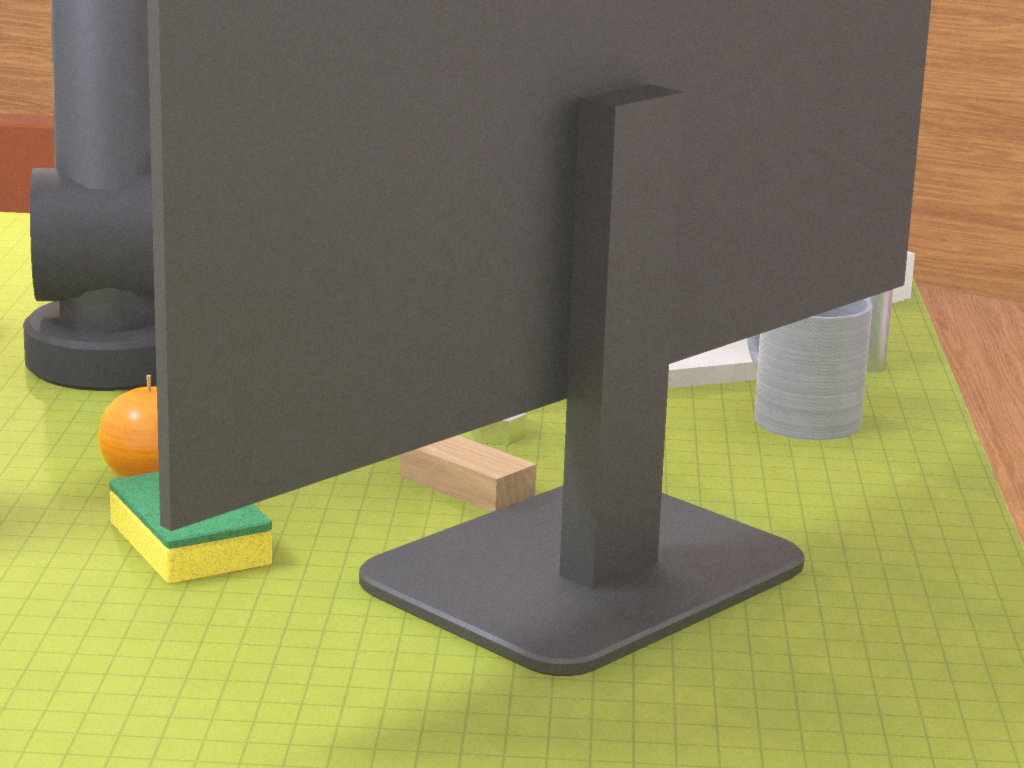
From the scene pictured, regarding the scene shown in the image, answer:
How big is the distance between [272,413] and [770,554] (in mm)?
355

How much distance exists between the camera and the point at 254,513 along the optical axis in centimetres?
124.9

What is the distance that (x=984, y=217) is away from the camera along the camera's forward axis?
4.767 m

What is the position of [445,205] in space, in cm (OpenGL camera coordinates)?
(-3.3, 8.8, -108.5)

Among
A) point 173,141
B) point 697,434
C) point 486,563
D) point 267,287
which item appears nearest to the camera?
point 173,141

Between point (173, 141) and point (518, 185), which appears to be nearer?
point (173, 141)

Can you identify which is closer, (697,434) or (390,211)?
(390,211)

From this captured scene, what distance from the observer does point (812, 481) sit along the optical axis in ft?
4.578

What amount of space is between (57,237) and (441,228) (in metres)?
0.480

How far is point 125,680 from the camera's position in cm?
111.4

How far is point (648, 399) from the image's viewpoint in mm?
1202

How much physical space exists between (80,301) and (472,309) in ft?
1.587

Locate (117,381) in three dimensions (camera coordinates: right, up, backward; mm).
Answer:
(-270, 2, -1506)

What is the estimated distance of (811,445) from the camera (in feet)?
4.774

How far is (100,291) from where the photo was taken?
151.0 cm

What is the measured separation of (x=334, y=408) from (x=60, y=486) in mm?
346

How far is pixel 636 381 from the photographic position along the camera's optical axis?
1190 mm
